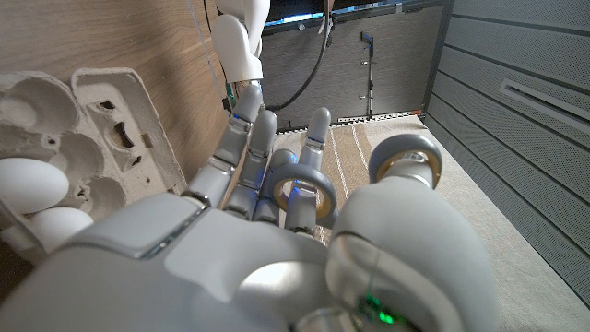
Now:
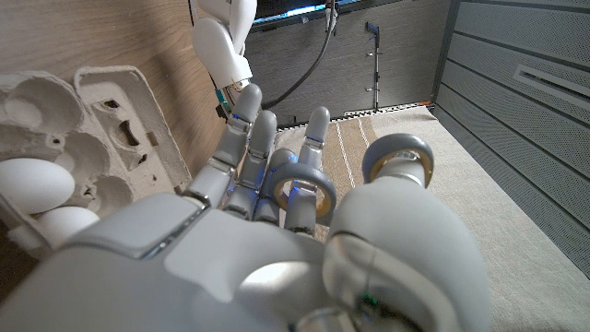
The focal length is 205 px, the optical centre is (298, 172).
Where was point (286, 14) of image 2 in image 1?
[283, 20]
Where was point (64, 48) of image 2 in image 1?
[61, 48]
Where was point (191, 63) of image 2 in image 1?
[187, 66]
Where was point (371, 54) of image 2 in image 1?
[366, 63]
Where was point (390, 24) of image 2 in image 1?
[384, 35]
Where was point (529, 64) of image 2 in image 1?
[514, 78]
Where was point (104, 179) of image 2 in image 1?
[98, 180]
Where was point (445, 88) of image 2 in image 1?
[436, 98]
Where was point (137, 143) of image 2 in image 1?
[132, 145]
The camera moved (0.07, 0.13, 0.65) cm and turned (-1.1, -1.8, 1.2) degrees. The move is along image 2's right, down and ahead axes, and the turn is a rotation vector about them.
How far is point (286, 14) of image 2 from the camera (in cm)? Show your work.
Match in image 1: (283, 20)
Lens distortion: small, but non-square pixels can throw off triangulation
Depth ≈ 173.8 cm
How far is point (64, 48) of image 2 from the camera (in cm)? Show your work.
Match in image 1: (61, 48)
Lens distortion: small, but non-square pixels can throw off triangulation
Depth ≈ 23.5 cm
